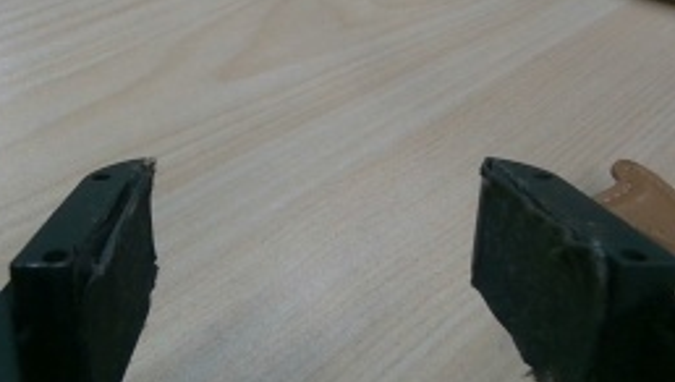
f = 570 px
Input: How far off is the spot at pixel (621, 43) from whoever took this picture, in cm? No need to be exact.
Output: Approximately 24 centimetres.
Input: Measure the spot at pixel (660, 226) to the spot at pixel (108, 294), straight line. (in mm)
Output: Approximately 143 millimetres.
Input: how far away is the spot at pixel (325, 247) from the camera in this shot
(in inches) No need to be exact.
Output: Approximately 6 inches.
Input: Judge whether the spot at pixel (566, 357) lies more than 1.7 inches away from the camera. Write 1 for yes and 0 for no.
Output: 1
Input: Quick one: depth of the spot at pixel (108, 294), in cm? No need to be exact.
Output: Approximately 7 centimetres.
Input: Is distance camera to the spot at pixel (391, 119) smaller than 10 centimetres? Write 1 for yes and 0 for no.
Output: 0
